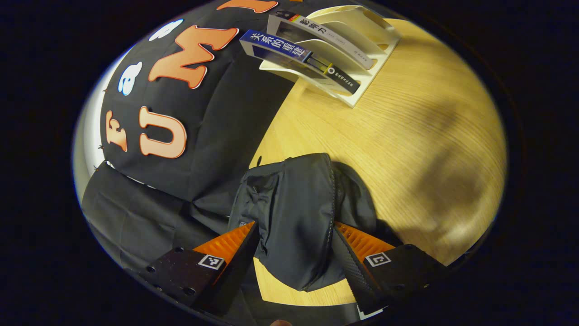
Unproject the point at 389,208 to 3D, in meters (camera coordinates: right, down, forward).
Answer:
(0.119, 0.056, 0.135)

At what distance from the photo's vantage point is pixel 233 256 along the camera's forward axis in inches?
3.02

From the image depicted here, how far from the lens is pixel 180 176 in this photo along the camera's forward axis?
2.377ft

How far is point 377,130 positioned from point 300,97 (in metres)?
0.380

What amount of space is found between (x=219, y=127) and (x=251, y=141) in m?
0.191

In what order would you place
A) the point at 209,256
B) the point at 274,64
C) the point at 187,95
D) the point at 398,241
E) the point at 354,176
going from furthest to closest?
1. the point at 187,95
2. the point at 274,64
3. the point at 354,176
4. the point at 398,241
5. the point at 209,256

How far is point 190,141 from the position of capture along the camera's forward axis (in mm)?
612

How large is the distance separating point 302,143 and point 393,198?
0.268 m

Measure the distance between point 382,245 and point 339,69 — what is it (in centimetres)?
28.4

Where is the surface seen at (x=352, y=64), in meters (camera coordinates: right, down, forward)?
(0.121, -0.221, 0.190)

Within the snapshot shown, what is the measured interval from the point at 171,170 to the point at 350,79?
0.986 m

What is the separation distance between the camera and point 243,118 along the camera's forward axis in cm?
63.4

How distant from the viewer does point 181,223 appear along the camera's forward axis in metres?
0.662

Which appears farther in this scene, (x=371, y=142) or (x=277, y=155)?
(x=277, y=155)

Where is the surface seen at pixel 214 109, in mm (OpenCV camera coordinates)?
(-338, -291, 551)

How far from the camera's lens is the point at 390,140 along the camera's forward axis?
16.0 centimetres

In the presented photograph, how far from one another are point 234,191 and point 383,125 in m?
0.985

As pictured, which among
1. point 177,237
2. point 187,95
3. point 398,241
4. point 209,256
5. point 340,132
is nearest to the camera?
point 209,256

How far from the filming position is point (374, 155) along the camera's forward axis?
177 mm

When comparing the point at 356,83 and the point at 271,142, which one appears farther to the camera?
the point at 271,142

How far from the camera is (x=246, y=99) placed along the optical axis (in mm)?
572

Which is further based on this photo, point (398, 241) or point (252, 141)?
point (252, 141)

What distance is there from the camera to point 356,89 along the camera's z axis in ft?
0.725
